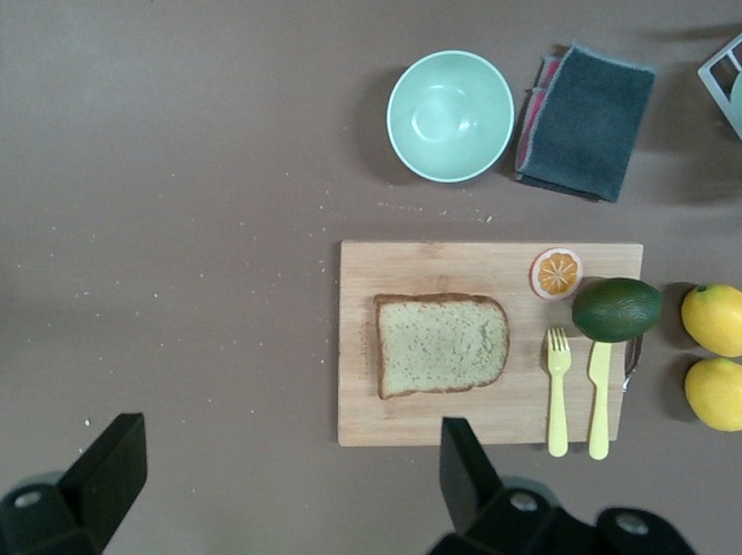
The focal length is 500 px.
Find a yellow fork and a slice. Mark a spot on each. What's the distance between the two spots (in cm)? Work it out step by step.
Yellow fork: pixel (558, 357), depth ≈ 54.9 cm
Slice: pixel (444, 342), depth ≈ 53.3 cm
Offset across the image ≈ 13.1 cm
Depth offset = 54.9 − 53.3 = 1.6 cm
Distance = √(offset across the image² + depth offset²) = √(13.1² + 1.6²) = 13.2 cm
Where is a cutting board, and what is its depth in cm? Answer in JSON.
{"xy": [504, 412], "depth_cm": 57.1}
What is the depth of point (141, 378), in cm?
56.2
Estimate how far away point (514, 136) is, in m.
0.528
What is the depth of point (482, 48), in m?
0.509
